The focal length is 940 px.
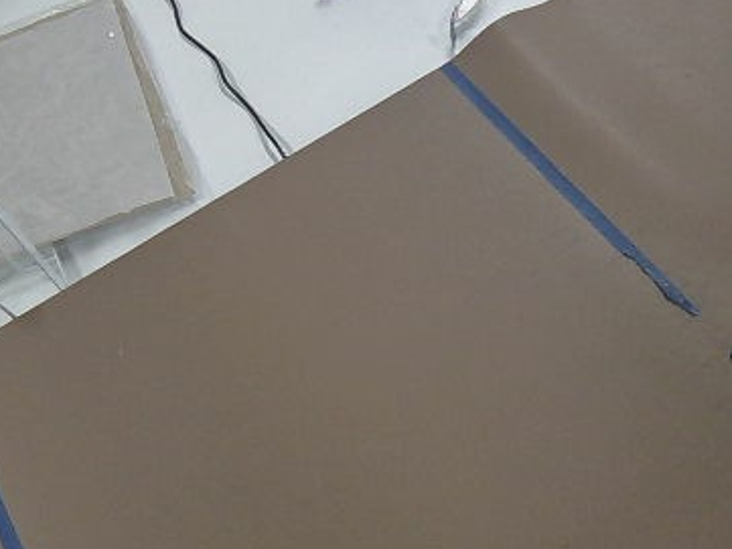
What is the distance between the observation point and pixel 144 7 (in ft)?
2.992

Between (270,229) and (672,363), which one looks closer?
(672,363)

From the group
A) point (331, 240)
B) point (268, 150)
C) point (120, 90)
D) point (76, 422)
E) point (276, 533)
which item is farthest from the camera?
point (120, 90)

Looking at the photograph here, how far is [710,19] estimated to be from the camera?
0.666 meters

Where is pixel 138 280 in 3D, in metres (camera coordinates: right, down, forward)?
(-0.150, 0.004, 0.626)

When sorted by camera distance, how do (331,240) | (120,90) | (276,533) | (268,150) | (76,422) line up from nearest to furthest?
(276,533), (76,422), (331,240), (268,150), (120,90)

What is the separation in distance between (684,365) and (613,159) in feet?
0.499

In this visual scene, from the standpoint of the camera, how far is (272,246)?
0.622m

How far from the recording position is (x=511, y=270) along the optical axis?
586 mm

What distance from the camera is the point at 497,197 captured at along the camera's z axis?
0.615 m

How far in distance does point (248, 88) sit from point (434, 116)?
0.243 meters

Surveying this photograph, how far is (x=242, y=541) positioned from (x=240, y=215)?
0.727 feet

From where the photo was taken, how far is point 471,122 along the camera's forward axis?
650 mm

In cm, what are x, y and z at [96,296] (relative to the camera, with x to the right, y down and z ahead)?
(-17.8, 1.5, 62.5)

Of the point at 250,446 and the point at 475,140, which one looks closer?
the point at 250,446

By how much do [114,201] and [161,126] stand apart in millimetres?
84

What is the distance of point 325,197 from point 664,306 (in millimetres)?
230

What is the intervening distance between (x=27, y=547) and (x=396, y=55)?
1.662 ft

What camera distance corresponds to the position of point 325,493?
0.531 metres

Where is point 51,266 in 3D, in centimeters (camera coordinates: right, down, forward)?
(-25.1, -0.6, 76.0)

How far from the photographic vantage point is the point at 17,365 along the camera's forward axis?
23.87 inches

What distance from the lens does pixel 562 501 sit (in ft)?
1.668

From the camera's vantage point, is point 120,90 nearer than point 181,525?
No
